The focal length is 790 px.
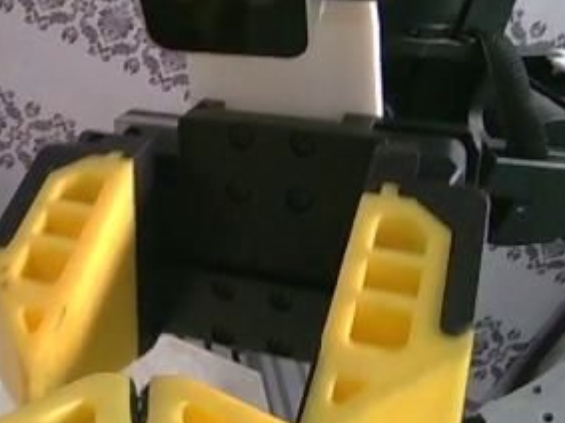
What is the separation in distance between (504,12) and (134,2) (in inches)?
16.63

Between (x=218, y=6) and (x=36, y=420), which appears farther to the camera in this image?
(x=218, y=6)

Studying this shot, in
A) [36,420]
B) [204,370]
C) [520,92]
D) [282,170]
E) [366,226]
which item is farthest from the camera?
[204,370]

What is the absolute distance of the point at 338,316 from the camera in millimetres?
155

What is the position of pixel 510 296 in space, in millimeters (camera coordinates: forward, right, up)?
(851, 221, -82)

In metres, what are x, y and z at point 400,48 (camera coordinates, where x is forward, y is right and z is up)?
(0.260, 0.037, 0.053)

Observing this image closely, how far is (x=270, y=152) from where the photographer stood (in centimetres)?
20.2

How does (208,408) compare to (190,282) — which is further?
(190,282)

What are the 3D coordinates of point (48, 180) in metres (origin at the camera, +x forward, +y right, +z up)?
(0.184, -0.056, 0.007)

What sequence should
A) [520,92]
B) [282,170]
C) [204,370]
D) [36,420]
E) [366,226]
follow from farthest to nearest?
[204,370]
[520,92]
[282,170]
[366,226]
[36,420]

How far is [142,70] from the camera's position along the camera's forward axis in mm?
666

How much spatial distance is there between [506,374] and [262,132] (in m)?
0.76

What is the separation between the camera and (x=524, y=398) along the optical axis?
0.50 meters

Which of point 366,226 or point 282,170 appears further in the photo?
point 282,170

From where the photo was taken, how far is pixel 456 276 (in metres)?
0.16

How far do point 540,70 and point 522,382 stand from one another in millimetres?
623

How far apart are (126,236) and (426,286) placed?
0.234ft

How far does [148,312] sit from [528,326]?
721mm

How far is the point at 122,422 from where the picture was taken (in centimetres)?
7.9

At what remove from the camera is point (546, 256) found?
2.739 ft

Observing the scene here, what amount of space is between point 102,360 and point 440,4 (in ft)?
0.51

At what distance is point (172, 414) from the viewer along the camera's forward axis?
0.08 meters

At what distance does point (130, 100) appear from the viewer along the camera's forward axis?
0.68m
